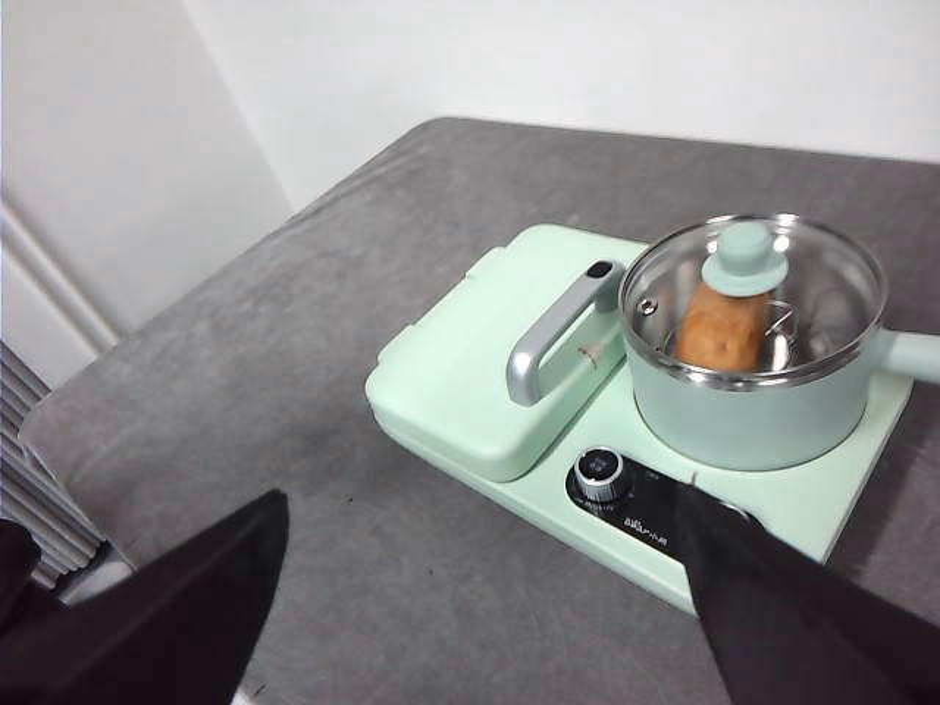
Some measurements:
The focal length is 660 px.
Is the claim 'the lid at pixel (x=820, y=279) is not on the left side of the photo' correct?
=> Yes
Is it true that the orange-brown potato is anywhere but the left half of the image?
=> Yes
